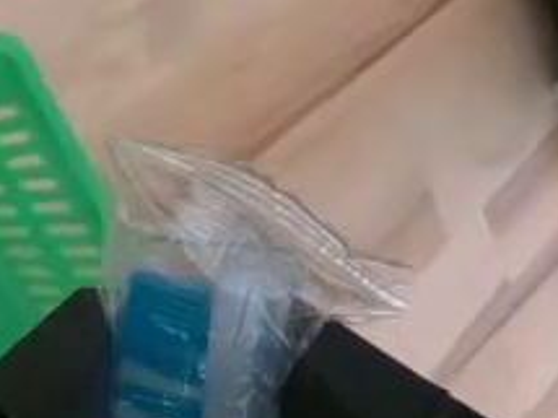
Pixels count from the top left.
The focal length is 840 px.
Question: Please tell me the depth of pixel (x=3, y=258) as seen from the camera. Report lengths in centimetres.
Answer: Approximately 23.8 centimetres

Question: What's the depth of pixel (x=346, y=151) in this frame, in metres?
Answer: Approximately 0.349 metres

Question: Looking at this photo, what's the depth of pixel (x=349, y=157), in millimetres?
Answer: Approximately 351 millimetres

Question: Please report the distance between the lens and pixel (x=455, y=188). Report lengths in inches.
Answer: Approximately 15.9 inches

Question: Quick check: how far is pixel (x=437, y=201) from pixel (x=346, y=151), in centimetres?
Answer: Approximately 6.4 centimetres

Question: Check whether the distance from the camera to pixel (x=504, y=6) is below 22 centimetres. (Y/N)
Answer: N

